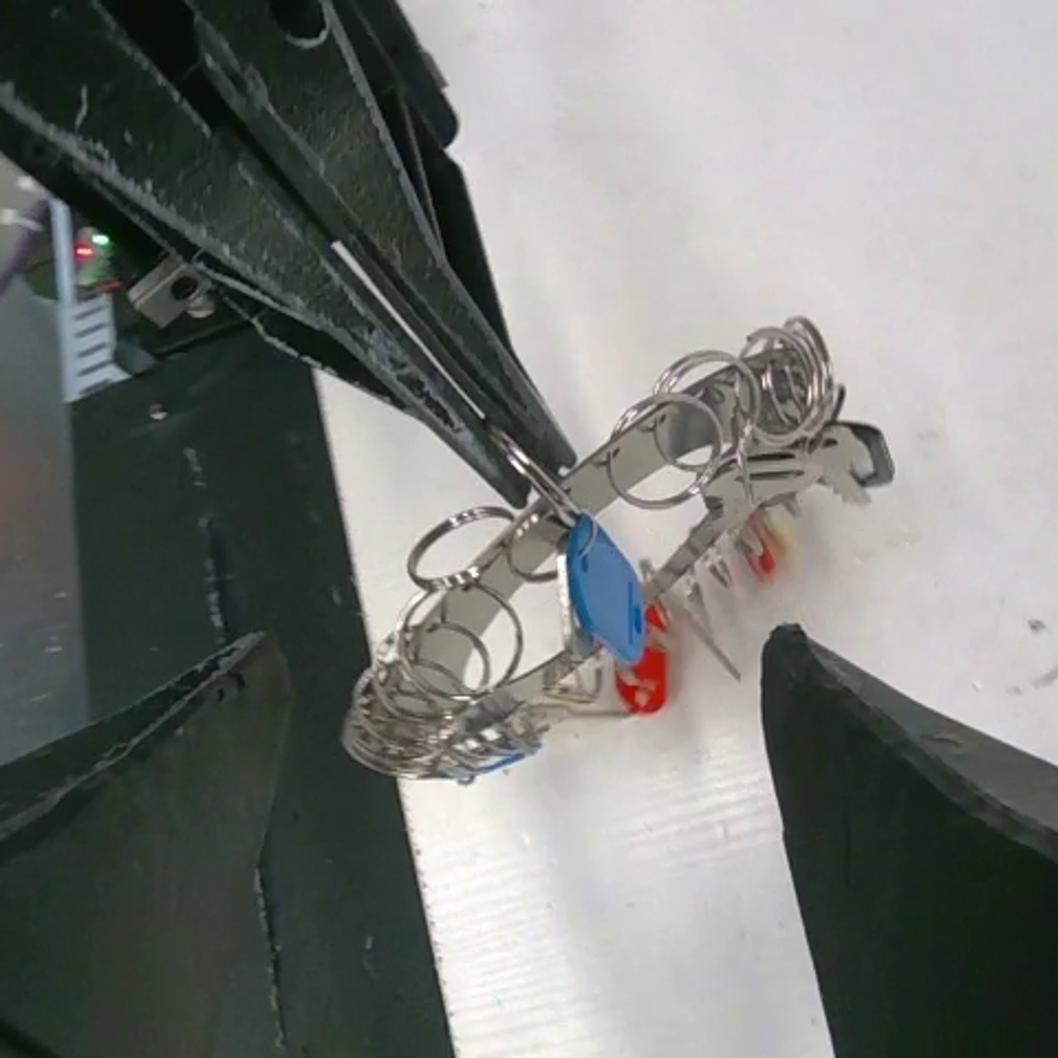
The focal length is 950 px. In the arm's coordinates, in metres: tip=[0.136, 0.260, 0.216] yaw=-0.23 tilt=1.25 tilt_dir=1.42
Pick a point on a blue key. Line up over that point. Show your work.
Blue key: pixel (602, 583)
Going straight down, the gripper lands at: (668, 783)
Gap right in the picture ~ 0.009 m (as if seen from straight overhead; perspective puts the point's pixel left of the landing spot)
Gap up in the picture ~ 0.019 m
Picture right, in the arm's axes = (cos(yaw), sin(yaw)) = (cos(-0.23), sin(-0.23)) = (0.974, -0.228)
Picture up, in the arm's axes = (-sin(yaw), cos(yaw)) = (0.228, 0.974)
Move = gap right * picture right + gap up * picture up = 0.009 * (0.974, -0.228) + 0.019 * (0.228, 0.974) = (0.013, 0.016) m
New position = tip + move = (0.136, 0.260) + (0.013, 0.016) = (0.149, 0.276) m
Length of the move = sqrt(0.013**2 + 0.016**2) = 0.021 m
Lined up before moving (within 0.02 m)? 0.021 >= 0.02, so no
